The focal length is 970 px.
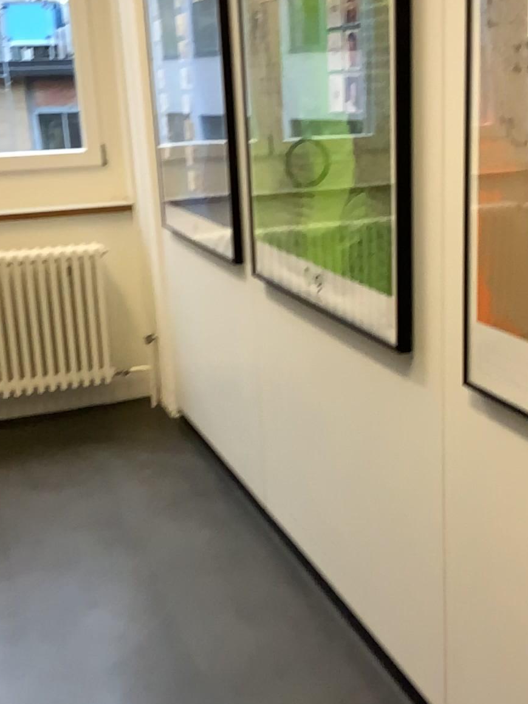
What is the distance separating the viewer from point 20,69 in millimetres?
4072

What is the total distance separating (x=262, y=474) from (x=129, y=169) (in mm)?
1771

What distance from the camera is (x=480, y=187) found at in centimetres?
153

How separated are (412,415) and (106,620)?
1.12m

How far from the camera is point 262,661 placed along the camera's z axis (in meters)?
2.38

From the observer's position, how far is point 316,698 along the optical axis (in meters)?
2.23

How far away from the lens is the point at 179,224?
127 inches

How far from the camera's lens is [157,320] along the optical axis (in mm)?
3871

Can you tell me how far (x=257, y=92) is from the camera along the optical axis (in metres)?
2.46

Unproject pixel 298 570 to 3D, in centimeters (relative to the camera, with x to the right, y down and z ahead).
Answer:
(10, 63, 280)

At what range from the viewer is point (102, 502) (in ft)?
11.0

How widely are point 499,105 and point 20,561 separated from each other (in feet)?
6.92

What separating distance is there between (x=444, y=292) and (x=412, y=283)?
0.25 feet

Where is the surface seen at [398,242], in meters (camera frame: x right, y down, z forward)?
(0.26, -0.22, 1.89)

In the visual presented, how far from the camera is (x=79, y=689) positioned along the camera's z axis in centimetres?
234

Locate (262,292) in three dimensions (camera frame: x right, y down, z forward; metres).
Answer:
(-0.01, -0.16, 2.67)
